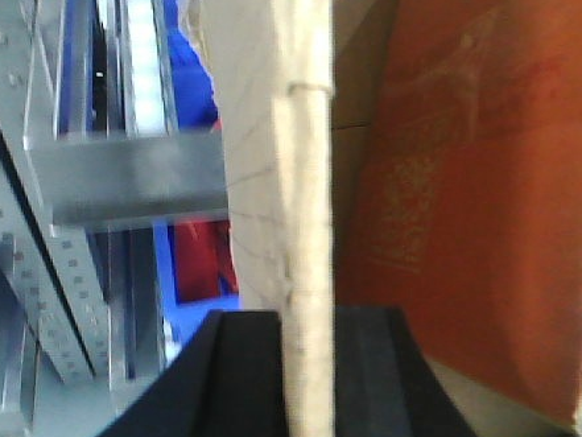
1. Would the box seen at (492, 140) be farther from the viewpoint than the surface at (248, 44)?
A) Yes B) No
A) Yes
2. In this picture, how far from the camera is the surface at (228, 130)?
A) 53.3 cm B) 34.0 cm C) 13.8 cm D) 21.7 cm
C) 13.8 cm
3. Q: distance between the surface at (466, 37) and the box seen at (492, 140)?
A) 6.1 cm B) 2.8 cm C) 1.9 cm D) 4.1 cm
D) 4.1 cm
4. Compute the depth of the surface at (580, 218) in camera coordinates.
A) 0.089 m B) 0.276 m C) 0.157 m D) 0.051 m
C) 0.157 m
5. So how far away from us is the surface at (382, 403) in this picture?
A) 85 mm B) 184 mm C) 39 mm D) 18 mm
A) 85 mm
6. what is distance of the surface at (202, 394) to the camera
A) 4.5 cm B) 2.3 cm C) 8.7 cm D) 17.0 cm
C) 8.7 cm
